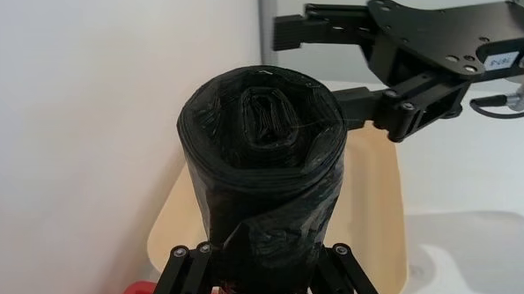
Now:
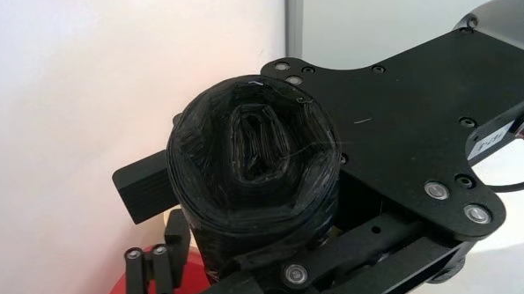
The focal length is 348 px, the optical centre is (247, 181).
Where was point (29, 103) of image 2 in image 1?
out of view
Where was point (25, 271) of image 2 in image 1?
out of view
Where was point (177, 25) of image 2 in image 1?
[151, 46]
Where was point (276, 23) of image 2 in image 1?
[250, 33]
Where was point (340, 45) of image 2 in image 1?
[314, 53]
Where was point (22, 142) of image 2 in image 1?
out of view
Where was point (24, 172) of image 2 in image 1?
out of view
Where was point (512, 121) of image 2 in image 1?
on the gripper
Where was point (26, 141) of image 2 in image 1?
out of view
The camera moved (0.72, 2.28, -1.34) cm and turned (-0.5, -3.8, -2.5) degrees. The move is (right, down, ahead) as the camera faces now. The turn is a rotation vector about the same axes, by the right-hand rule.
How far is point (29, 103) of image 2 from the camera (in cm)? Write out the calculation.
In image 1: out of view, so can't triangulate
Estimated depth ≈ 23.2 cm
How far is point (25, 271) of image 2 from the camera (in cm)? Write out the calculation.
In image 1: out of view, so can't triangulate
Estimated depth ≈ 25.0 cm
